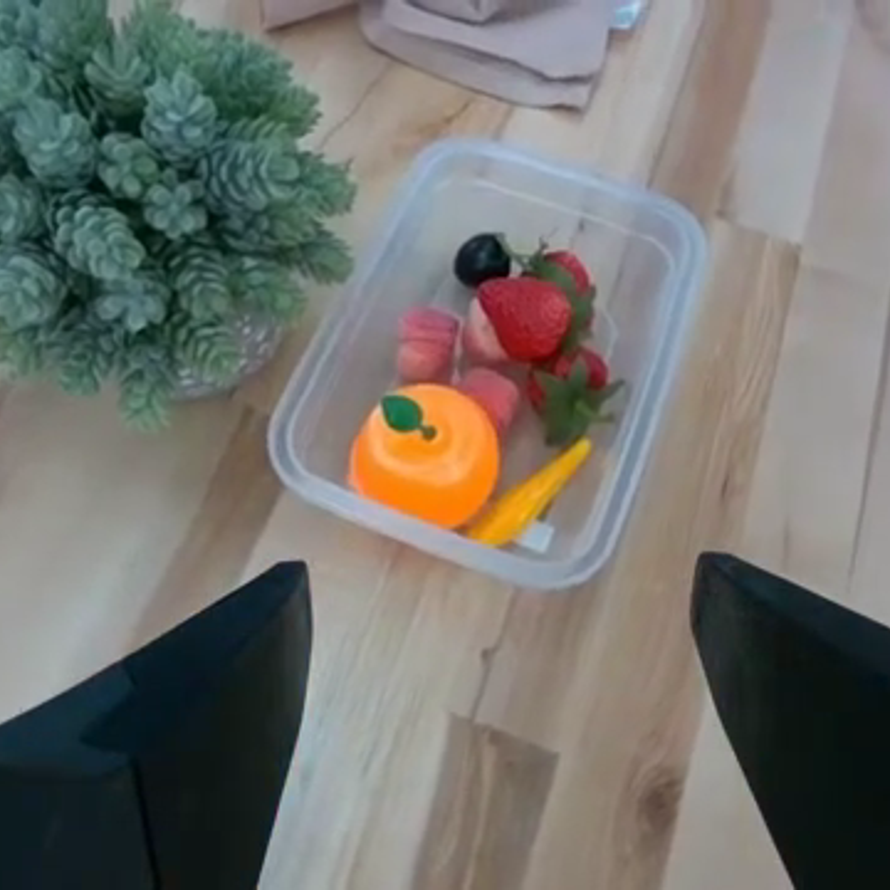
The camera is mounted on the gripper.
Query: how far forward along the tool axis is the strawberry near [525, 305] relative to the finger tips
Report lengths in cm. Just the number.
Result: 20.8
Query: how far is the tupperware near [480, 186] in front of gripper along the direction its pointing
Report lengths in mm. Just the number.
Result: 312
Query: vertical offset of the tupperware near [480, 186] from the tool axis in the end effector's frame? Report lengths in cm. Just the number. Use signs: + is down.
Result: -4.5
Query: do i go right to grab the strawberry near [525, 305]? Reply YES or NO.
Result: YES
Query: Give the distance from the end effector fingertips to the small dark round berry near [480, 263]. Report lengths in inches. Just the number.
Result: 10.1
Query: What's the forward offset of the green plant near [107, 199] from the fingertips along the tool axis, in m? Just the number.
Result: 0.146
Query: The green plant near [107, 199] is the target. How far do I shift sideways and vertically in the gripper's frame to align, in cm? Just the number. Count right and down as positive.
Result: [-10.3, -4.6]
